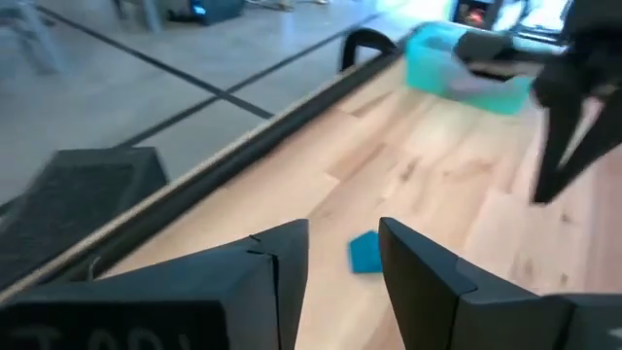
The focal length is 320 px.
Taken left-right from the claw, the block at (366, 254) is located 0.034 m right.
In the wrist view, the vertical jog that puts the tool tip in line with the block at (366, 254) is 0.096 m down.
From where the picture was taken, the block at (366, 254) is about 0.266 m away.
